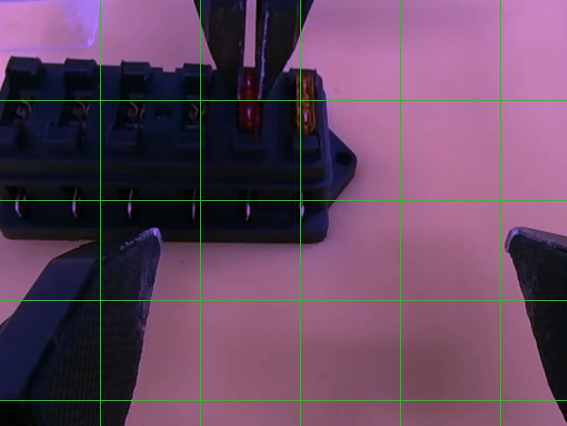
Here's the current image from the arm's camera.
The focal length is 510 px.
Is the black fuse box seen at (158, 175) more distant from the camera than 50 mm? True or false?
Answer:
True
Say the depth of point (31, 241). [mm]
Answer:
154 mm
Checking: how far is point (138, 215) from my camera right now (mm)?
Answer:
140 mm
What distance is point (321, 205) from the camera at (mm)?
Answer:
138 mm
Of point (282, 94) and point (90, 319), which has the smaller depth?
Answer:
Point (90, 319)
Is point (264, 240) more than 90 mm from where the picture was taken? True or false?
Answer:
True
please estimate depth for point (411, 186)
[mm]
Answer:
156 mm
